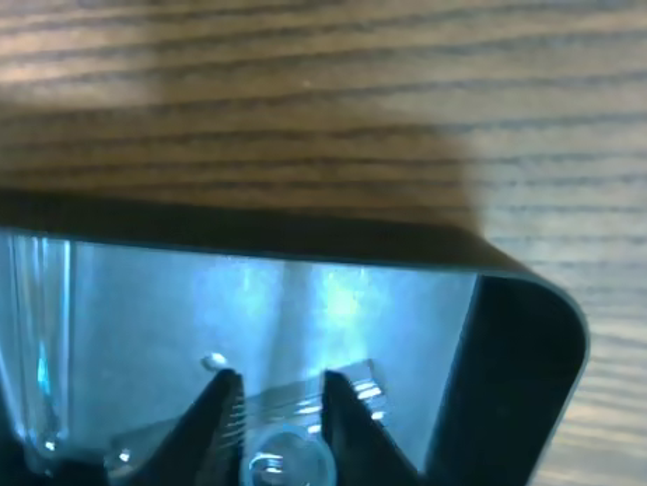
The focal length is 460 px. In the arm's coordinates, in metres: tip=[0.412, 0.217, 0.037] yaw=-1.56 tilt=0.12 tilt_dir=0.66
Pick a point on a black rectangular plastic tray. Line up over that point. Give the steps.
Black rectangular plastic tray: at (513, 392)
Spot straight below the gripper: (295, 290)
Error right in the picture ≈ 0.060 m
Error up in the picture ≈ -0.013 m
Picture right, in the arm's axes = (cos(yaw), sin(yaw)) = (cos(-1.56), sin(-1.56)) = (0.011, -1.000)
Picture up, in the arm's axes = (-sin(yaw), cos(yaw)) = (1.000, 0.011)
Move = error right × picture right + error up × picture up = 0.060 × (0.011, -1.000) + (-0.013) × (1.000, 0.011) = (-0.012, -0.060) m
Goal = tip + move = (0.412, 0.217) + (-0.012, -0.060) = (0.400, 0.157) m
Length of the move = √((-0.012)² + (-0.060)²) = 0.061 m
Already lined up (within 0.02 m)? 0.061 ≥ 0.02, so no
